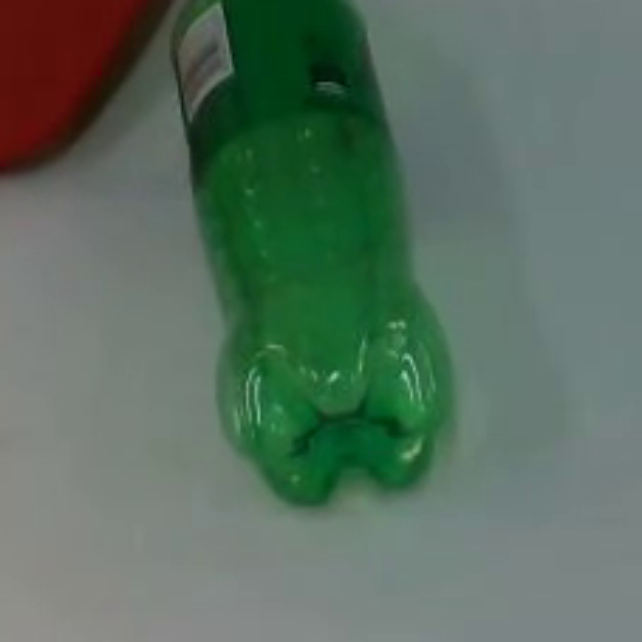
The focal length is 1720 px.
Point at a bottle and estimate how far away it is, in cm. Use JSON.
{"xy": [332, 374], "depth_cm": 44.7}
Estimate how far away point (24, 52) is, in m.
0.592
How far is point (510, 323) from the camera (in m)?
0.516
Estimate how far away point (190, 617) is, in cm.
45.3
